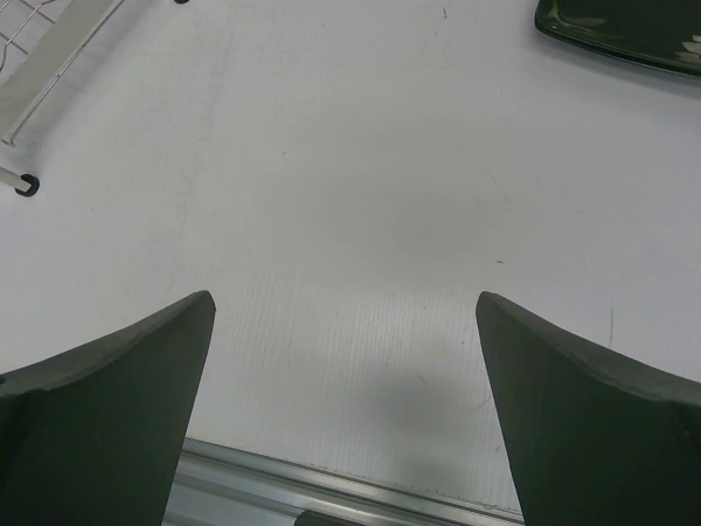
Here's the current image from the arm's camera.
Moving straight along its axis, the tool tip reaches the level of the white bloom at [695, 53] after 26.4 centimeters.
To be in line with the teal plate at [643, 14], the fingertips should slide 24.7 centimeters right.
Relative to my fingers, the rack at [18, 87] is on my left.
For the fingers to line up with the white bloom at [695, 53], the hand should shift 27.6 centimeters right.
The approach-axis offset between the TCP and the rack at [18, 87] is 29.6 centimeters.
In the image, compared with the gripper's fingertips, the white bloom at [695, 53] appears higher.
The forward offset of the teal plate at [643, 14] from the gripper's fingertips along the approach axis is 30.6 centimeters.
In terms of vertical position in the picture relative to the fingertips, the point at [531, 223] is further up.
